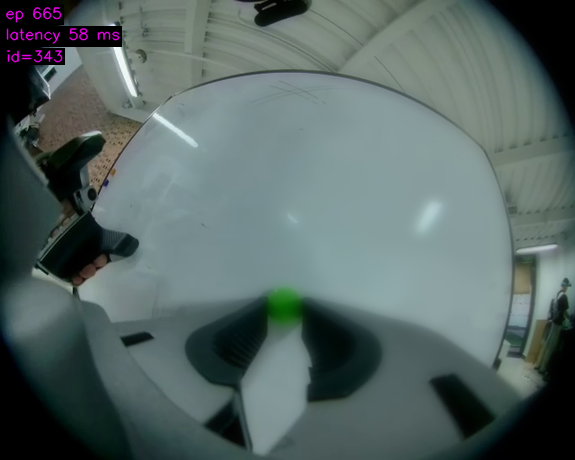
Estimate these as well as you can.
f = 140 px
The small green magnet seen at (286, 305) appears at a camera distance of 104 millimetres.
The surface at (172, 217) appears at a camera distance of 142 millimetres.
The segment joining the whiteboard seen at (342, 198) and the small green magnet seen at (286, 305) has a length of 113 millimetres.
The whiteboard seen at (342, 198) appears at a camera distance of 131 millimetres.
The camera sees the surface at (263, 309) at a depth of 95 millimetres.
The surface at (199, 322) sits 112 millimetres from the camera.
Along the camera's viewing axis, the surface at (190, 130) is 196 millimetres out.
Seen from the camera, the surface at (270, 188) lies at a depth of 140 millimetres.
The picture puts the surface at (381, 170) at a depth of 136 millimetres.
